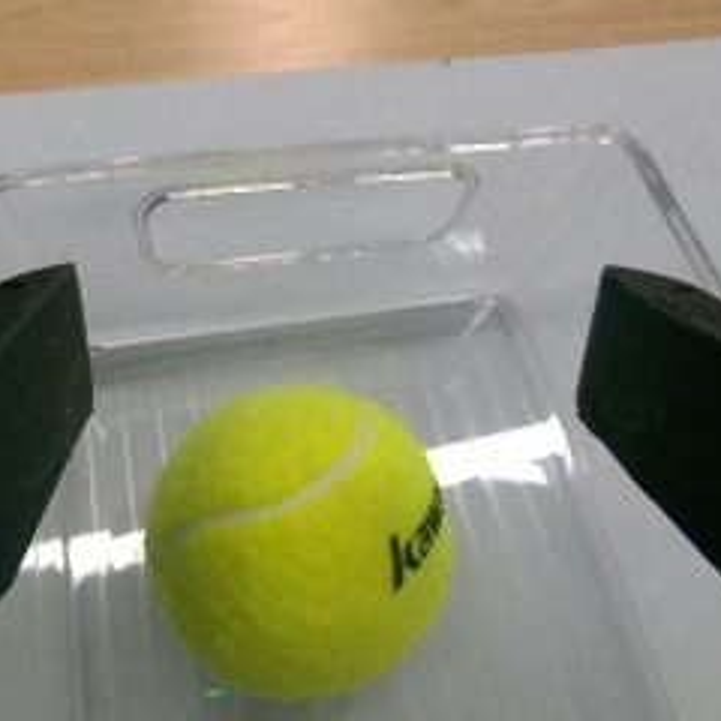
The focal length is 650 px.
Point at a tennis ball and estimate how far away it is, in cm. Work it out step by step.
Pixel: (301, 545)
Edges: (191, 648), (408, 431)
Size in pixels = sqrt((408 - 191)^2 + (648 - 431)^2) = 307 px
True size ≈ 6.0 cm
Depth = focal length * true size / size in pixels = 650 * 6.0 / 307 = 12.7 cm
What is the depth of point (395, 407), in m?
0.200
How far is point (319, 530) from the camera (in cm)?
11.8
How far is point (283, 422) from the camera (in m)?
0.130
